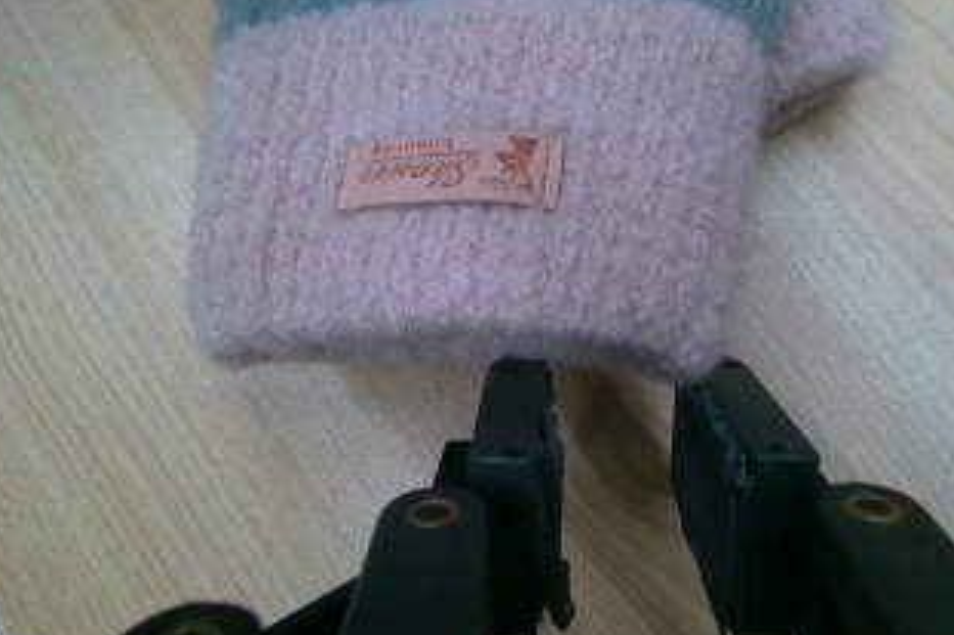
The longest measurement of the small sewn label at pixel x=461, y=164 is around 29 millimetres.
